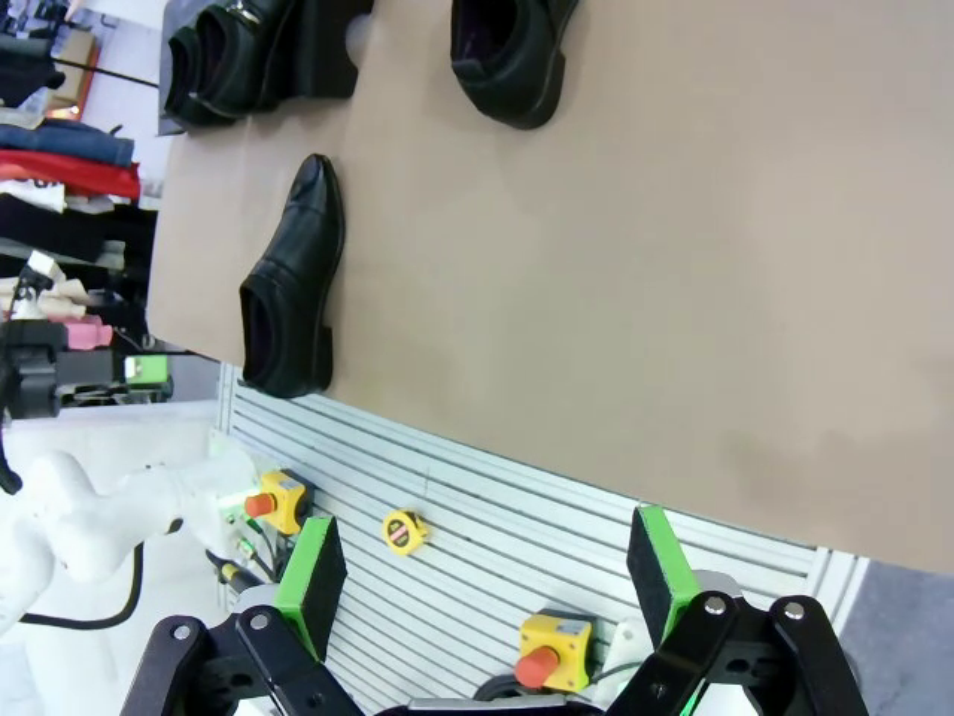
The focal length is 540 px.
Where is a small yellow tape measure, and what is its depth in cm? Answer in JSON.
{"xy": [406, 530], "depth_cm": 69.5}
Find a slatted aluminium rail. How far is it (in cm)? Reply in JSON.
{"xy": [528, 540], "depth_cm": 61.7}
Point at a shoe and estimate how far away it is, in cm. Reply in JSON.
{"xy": [509, 63], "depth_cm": 36.9}
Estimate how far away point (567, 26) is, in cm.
42.0
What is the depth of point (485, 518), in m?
0.651
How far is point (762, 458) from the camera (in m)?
0.353
